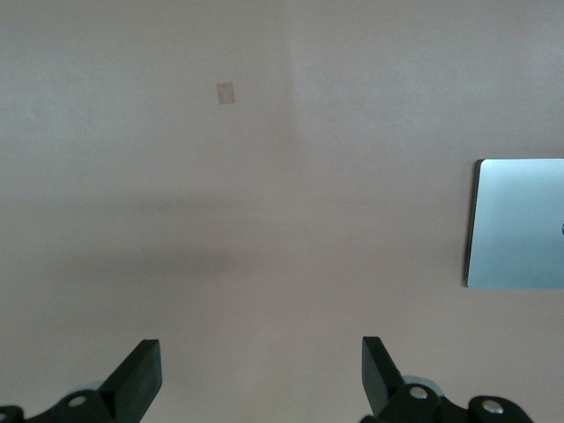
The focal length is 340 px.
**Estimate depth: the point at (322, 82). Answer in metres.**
about 0.498 m

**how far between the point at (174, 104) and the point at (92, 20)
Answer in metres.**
about 0.161 m

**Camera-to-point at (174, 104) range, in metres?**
about 0.508 m

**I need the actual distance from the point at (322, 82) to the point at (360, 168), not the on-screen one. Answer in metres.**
about 0.140 m

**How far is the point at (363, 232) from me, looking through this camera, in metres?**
about 0.545 m

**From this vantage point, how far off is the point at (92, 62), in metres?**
about 0.497 m

